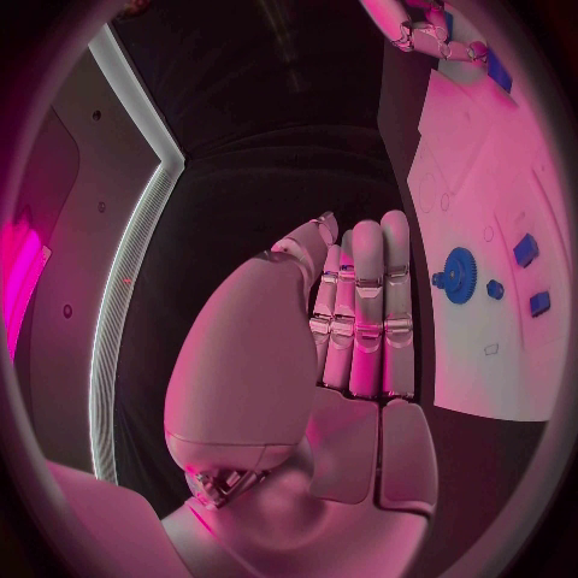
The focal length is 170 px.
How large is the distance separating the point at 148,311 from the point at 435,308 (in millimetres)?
1599

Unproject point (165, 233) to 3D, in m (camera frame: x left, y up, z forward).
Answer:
(1.147, 0.415, 1.196)

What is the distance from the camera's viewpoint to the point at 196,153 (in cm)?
147.1

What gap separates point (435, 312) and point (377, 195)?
0.645 metres

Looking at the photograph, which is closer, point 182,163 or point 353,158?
point 353,158

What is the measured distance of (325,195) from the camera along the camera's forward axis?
0.776m

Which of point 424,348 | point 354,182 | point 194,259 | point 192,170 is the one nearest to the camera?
point 424,348

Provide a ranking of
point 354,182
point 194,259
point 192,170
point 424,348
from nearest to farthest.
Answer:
point 424,348, point 354,182, point 194,259, point 192,170

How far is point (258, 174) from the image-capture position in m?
0.981

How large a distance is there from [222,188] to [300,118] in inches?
28.30

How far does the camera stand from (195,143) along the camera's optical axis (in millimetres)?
1383

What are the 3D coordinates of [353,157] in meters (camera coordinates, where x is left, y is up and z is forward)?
(-0.361, 0.618, 0.790)

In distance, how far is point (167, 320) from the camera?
903mm

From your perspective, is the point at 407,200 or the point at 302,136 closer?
the point at 407,200

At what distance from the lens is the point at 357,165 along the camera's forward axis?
768mm

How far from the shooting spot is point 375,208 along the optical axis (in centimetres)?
67.9

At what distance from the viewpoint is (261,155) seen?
3.374 ft

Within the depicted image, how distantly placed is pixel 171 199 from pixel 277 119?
1249 millimetres

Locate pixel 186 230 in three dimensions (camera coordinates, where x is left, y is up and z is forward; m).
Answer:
(0.813, 0.367, 1.078)

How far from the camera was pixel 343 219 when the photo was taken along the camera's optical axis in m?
0.713

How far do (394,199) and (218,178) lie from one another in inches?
48.93

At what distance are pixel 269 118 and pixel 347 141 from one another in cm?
65.6

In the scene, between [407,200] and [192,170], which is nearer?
[407,200]
